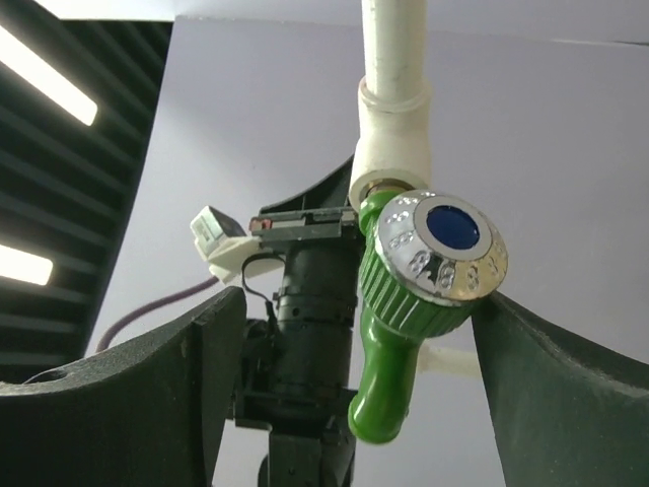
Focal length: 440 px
What's the left-right separation from the fingertips to the green faucet? Tell me briefly.
Best guess: 0.8 in to the right.
